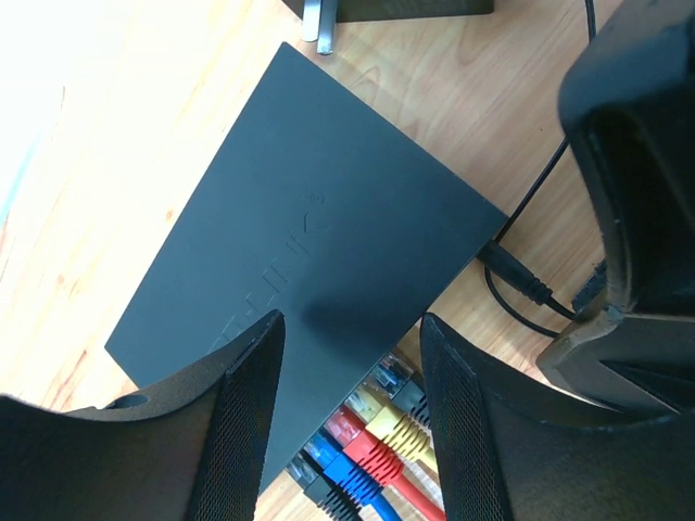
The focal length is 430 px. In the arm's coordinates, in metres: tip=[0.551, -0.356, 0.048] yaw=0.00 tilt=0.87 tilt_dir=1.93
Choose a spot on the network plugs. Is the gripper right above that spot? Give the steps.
Network plugs: pixel (369, 445)
Going straight down, the gripper lands at: (351, 321)
Error right in the picture ≈ 0.003 m
Error up in the picture ≈ -0.050 m
Picture right, in the arm's axes = (cos(yaw), sin(yaw)) = (cos(0.00), sin(0.00)) = (1.000, 0.000)
Picture up, in the arm's axes = (-sin(yaw), cos(yaw)) = (0.000, 1.000)
Move = error right · picture right + error up · picture up = 0.003 · (1.000, 0.000) + (-0.050) · (0.000, 1.000) = (0.003, -0.050) m
Goal = tip + move = (0.551, -0.356) + (0.003, -0.050) = (0.554, -0.406) m
Length of the move = √(0.003² + (-0.050)²) = 0.050 m
Lined up (within 0.02 m)? 0.050 ≥ 0.02, so no
